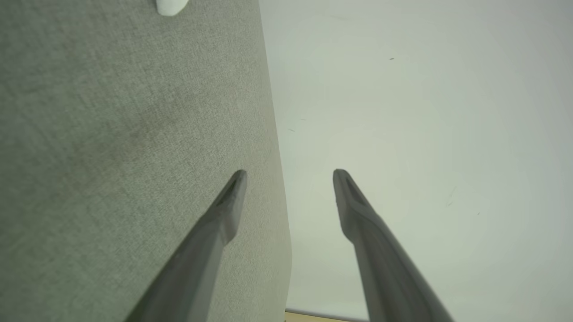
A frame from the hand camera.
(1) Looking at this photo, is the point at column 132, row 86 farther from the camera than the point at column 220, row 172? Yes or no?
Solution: no
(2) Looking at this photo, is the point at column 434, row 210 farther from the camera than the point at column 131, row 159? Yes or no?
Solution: yes
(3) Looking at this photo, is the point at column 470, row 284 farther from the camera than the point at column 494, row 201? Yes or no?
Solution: yes
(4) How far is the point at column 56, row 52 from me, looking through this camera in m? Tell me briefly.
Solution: I'd estimate 0.081 meters.
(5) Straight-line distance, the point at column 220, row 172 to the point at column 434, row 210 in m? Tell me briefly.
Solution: They're about 0.656 meters apart.
